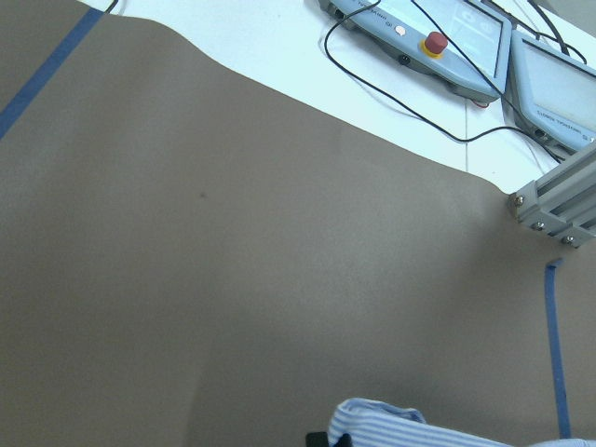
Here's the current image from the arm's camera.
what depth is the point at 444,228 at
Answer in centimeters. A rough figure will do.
34 cm
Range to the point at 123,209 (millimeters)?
252 mm
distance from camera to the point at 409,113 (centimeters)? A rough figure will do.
57 cm
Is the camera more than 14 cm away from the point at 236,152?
yes
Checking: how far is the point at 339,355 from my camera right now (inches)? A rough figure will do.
10 in
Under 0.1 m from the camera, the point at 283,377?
no
